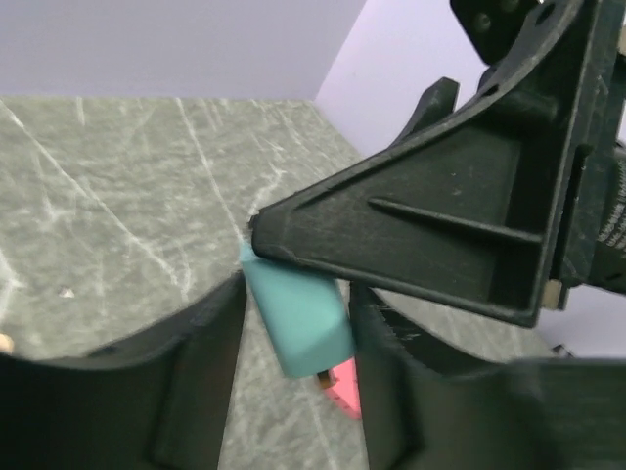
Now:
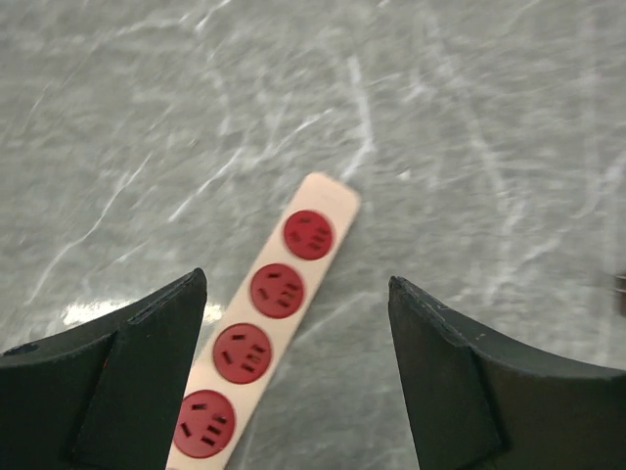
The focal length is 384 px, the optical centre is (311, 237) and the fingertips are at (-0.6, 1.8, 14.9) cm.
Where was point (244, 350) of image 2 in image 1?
out of view
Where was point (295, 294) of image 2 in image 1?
out of view
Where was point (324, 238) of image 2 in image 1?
out of view
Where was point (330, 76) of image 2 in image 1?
out of view
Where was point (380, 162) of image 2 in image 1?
[34, 292]
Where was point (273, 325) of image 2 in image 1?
out of view
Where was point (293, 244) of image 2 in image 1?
out of view
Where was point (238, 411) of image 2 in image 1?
out of view
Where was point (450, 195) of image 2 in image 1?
[122, 291]
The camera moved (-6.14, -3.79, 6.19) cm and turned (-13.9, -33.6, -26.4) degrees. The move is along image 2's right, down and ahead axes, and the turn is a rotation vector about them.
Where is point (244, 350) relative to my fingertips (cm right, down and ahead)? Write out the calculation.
Match in image 1: out of view, so can't triangulate
Estimated depth: about 23.5 cm
Right of the camera = (x - centre x) * depth / focal length = (244 - 311) * 23.5 / 384 = -4.1 cm
Down from the camera = (y - centre y) * depth / focal length = (350 - 237) * 23.5 / 384 = 6.9 cm
From the fingertips = (right, down, depth) - fingertips = (-4.1, 6.9, 23.5) - (-0.6, 1.8, 14.9) = (-3.5, 5.1, 8.6) cm
If I closed now, would that point be between the fingertips? no
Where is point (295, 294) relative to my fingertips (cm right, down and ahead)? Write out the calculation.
Match in image 1: out of view, so can't triangulate
Estimated depth: about 25.3 cm
Right of the camera = (x - centre x) * depth / focal length = (295 - 311) * 25.3 / 384 = -1.1 cm
Down from the camera = (y - centre y) * depth / focal length = (294 - 237) * 25.3 / 384 = 3.8 cm
From the fingertips = (right, down, depth) - fingertips = (-1.1, 3.8, 25.3) - (-0.6, 1.8, 14.9) = (-0.5, 2.0, 10.4) cm
If I closed now, would that point be between the fingertips? no
